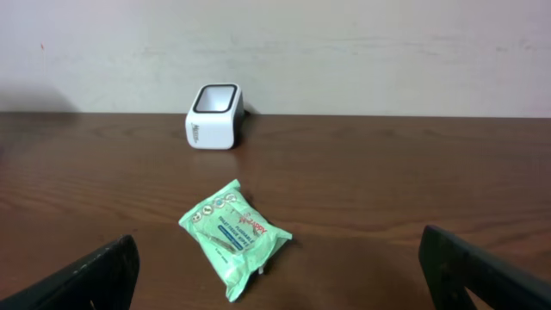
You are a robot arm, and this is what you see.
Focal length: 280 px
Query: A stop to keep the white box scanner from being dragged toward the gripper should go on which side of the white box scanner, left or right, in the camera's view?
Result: right
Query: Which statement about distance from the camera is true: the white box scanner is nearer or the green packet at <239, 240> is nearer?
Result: the green packet is nearer
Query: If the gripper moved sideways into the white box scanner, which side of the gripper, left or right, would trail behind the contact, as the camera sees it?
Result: right
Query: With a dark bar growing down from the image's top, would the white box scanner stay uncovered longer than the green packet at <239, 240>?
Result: no
